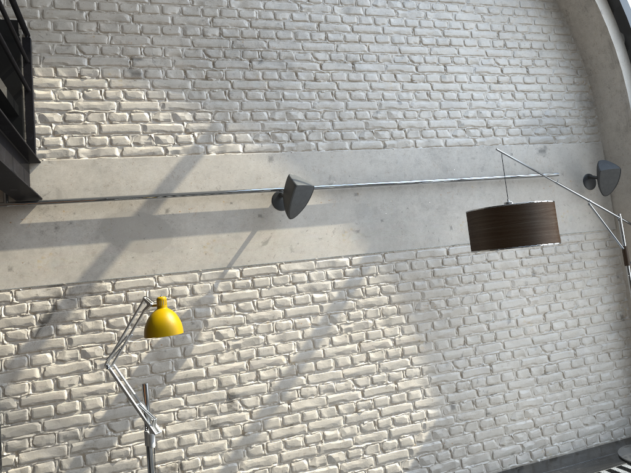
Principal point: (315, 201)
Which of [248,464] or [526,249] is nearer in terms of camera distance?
[248,464]

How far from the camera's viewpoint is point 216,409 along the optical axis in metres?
3.53

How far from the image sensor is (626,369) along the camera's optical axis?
462 cm

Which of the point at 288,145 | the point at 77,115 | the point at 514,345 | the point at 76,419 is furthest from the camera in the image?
the point at 514,345

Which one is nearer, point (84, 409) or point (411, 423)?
point (84, 409)

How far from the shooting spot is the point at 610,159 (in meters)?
4.81

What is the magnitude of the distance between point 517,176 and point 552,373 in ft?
5.28

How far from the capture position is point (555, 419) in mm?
4327

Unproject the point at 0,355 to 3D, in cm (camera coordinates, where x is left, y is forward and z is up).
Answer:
(184, 319, -90)

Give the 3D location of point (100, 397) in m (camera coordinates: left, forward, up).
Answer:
(1.31, 3.33, -1.20)

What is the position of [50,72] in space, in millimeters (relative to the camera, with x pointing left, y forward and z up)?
(1699, 3492, 821)

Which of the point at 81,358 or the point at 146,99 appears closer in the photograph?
the point at 81,358

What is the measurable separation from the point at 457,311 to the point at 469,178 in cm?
104

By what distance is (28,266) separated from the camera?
3.30 meters

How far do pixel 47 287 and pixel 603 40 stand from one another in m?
4.74

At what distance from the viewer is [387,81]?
428cm

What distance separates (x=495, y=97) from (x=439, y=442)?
2773 mm

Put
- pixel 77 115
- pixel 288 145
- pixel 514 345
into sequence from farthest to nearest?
pixel 514 345
pixel 288 145
pixel 77 115

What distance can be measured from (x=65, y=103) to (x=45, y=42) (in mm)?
421

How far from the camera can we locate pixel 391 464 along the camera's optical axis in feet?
12.7

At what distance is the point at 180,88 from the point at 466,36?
7.94 ft

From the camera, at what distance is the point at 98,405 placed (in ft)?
10.9

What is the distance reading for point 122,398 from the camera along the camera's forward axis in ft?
11.0
